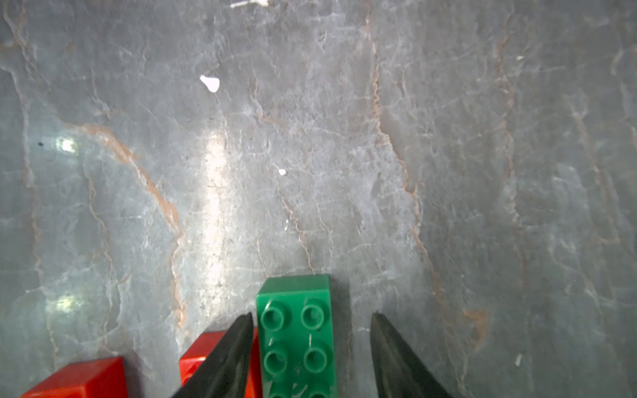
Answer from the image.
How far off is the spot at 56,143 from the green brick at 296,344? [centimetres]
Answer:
15.4
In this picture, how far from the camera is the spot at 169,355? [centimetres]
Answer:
11.5
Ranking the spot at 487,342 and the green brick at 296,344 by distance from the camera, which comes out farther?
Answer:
spot at 487,342
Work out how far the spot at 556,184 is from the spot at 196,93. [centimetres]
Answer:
18.3
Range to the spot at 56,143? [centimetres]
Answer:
11.7
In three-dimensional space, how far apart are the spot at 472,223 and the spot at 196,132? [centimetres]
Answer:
14.4
